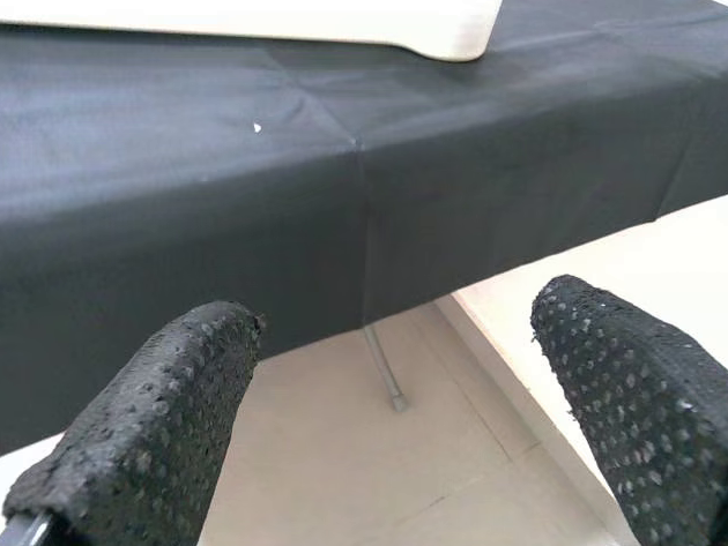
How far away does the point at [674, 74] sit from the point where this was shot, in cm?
35.5 cm

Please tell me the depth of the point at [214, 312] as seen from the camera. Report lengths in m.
0.085 m

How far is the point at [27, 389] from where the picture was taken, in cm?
23.7 cm

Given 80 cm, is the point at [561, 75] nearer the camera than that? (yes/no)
Yes

